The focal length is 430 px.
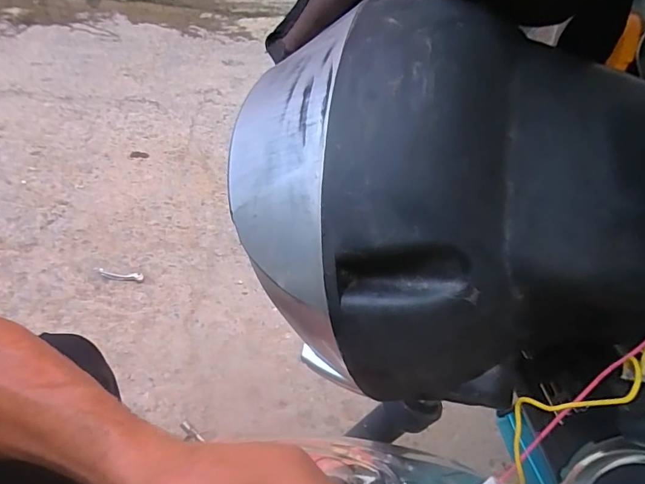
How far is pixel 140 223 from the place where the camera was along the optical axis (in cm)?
125.1

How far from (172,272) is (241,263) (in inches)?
7.47

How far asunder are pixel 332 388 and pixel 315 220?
849 mm

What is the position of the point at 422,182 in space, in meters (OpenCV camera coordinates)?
(0.031, -0.018, 0.141)

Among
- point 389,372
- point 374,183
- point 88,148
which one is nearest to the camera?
point 374,183

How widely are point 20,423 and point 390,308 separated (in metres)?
0.246

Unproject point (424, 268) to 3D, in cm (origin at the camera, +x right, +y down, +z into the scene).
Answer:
(3.3, 0.9, 14.9)

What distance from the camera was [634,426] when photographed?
0.172 meters

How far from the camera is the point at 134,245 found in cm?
118.3

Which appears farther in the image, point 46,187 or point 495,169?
point 46,187

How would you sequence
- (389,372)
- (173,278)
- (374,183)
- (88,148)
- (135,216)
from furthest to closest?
(88,148), (135,216), (173,278), (389,372), (374,183)

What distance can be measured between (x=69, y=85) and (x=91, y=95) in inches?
4.90

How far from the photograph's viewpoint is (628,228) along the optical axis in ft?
0.534

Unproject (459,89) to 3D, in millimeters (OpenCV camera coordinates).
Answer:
(44, -49, 151)

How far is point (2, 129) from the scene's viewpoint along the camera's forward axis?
1.548 m

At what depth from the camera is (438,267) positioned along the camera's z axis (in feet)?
0.483

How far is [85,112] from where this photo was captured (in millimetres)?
1729

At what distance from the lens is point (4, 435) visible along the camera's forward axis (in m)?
0.246

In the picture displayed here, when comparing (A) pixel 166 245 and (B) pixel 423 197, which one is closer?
(B) pixel 423 197

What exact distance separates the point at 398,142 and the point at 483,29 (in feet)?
0.210

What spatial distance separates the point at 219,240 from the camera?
1.248 m

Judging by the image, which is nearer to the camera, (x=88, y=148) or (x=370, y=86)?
(x=370, y=86)

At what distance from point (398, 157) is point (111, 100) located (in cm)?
198.8
